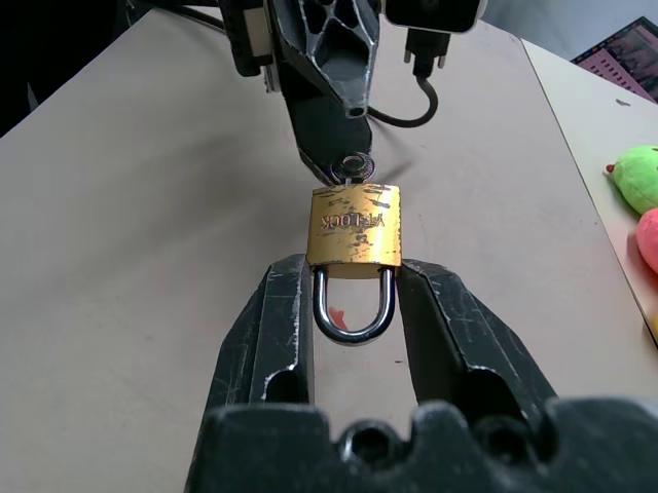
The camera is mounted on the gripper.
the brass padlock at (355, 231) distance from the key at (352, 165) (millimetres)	35
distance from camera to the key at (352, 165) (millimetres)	134
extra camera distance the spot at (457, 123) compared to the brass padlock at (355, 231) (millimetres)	248
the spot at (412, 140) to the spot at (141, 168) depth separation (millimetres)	108
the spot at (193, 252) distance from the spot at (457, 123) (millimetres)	266
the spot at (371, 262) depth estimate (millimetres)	103
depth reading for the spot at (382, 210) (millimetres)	110
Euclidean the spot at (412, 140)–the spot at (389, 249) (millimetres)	226
